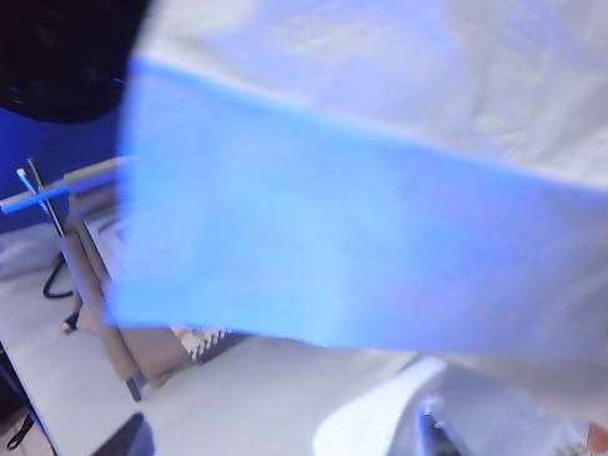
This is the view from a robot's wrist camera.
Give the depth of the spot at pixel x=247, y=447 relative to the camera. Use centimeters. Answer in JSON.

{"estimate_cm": 35.2}

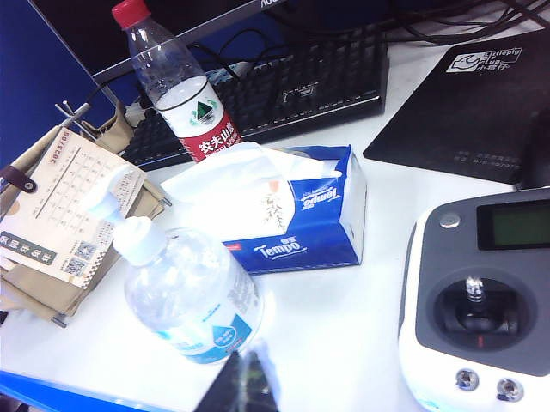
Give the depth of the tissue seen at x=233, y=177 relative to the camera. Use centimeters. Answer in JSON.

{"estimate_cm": 34.5}

